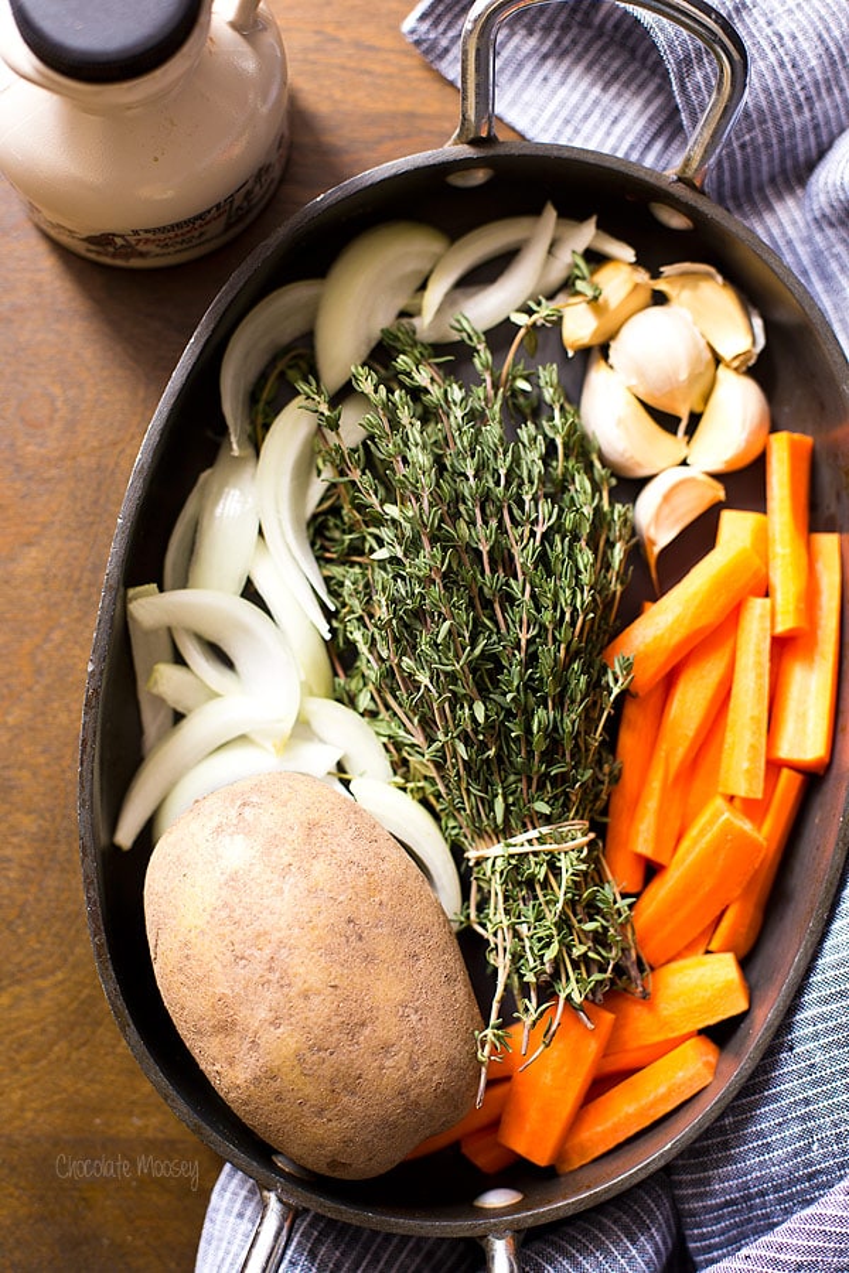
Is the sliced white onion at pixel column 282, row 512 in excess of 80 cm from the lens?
No.
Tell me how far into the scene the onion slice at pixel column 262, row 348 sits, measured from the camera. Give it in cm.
49.0 cm.
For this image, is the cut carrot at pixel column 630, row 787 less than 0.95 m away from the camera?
Yes.
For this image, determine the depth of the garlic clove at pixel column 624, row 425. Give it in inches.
19.4 in.
